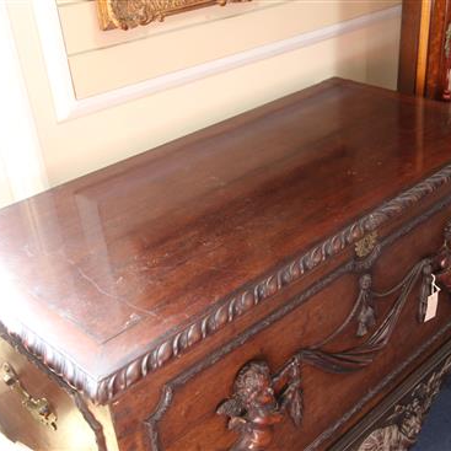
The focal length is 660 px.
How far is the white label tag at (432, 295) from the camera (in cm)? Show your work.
Opposite edges: (433, 274), (426, 322)
Actual span ≈ 8.8 cm
Span in the image = √((433 − 426)² + (322 − 274)²) = 49 px
Depth = focal length × actual span ÷ span in the image = 660 × 8.8 ÷ 49 = 118.5 cm
